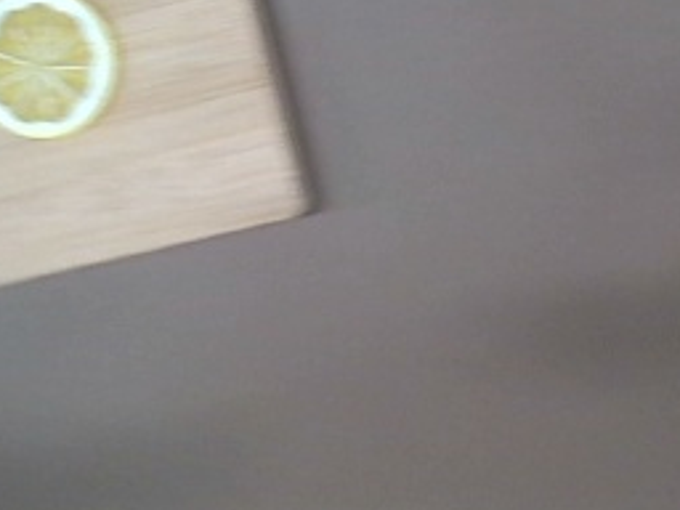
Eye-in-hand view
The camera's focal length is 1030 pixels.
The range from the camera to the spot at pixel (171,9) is 40.0 centimeters.
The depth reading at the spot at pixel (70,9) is 40.4 centimeters.
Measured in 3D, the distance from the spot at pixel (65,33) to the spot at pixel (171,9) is 4.4 centimeters.
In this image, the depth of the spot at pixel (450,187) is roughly 41.0 centimeters.
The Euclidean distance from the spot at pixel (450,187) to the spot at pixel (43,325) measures 18.3 centimeters.
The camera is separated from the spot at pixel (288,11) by 40.5 centimeters.
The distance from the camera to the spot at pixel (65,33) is 40.7 centimeters.
